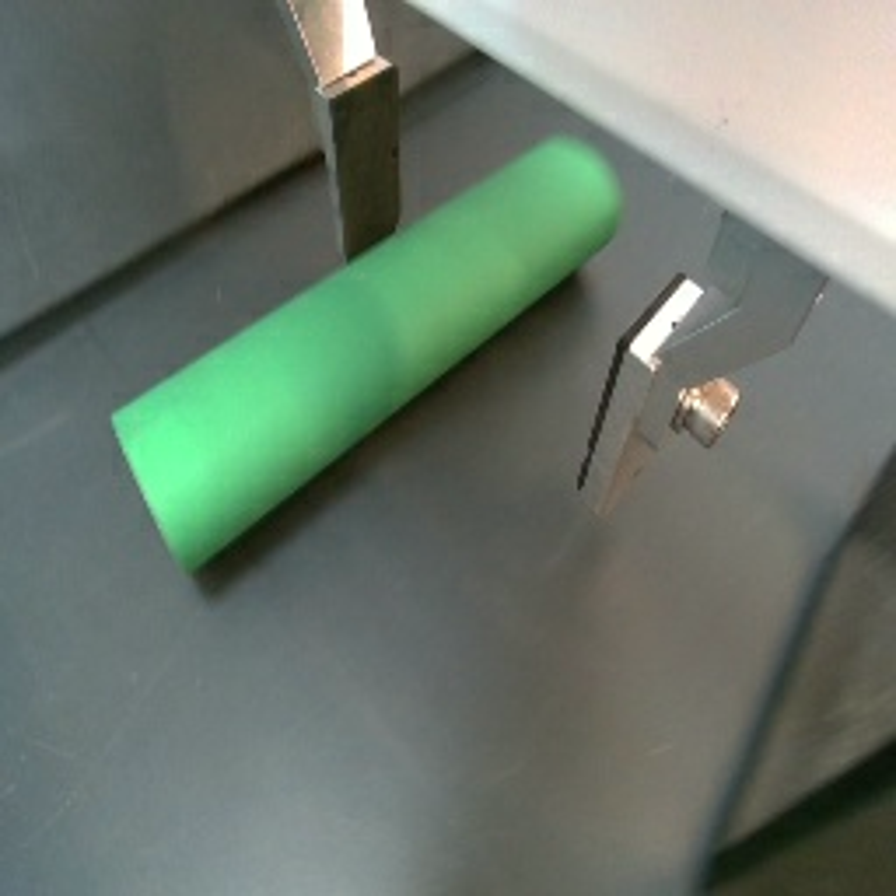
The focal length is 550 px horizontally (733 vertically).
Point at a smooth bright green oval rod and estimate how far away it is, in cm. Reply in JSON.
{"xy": [215, 446], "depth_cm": 12.3}
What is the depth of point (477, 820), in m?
0.110
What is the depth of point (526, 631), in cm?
13.0
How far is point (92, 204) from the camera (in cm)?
18.1
